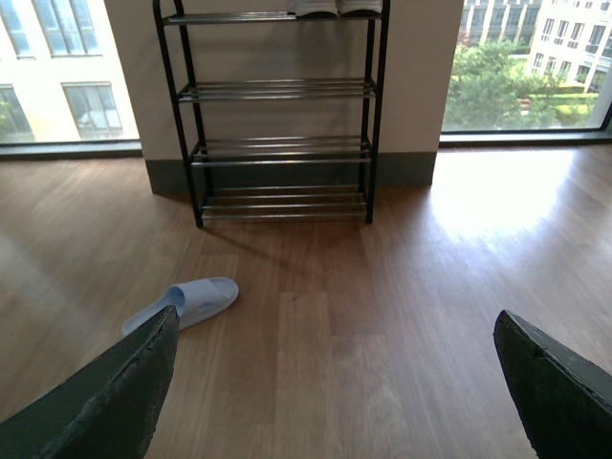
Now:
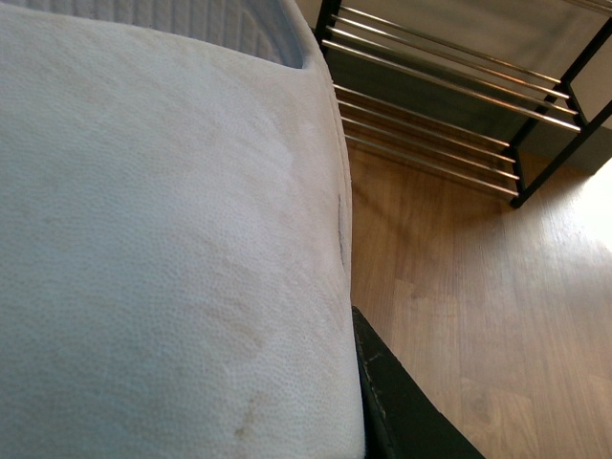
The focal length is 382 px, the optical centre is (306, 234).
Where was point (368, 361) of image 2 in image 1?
on the gripper
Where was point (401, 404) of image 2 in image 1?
on the gripper
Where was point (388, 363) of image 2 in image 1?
on the gripper
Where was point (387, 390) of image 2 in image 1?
on the gripper
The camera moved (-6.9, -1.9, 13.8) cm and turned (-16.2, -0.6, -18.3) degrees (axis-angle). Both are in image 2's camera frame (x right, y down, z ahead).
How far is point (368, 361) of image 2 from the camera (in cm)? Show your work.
Match in image 1: it moves with the camera, so can't triangulate
Estimated depth ≈ 7.1 cm
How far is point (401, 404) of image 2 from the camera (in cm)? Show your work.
Match in image 1: it moves with the camera, so can't triangulate
Estimated depth ≈ 6.5 cm
